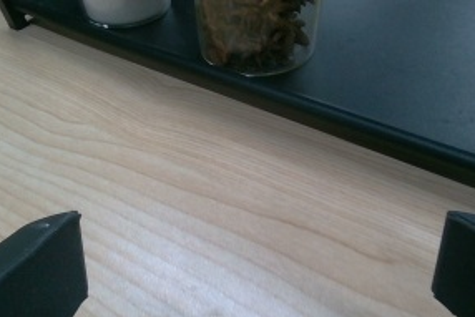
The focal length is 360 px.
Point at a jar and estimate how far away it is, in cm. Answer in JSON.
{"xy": [256, 34], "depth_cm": 17.3}
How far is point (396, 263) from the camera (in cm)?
12.7
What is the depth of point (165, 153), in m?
0.167
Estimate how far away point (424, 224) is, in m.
0.137
